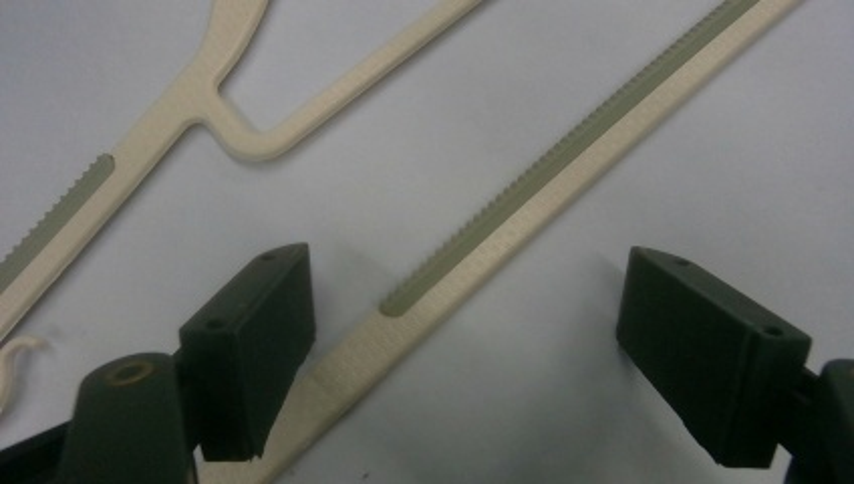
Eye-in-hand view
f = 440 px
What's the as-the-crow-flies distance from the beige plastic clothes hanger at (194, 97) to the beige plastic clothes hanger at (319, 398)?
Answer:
approximately 8.2 centimetres
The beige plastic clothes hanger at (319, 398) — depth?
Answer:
approximately 9.8 centimetres
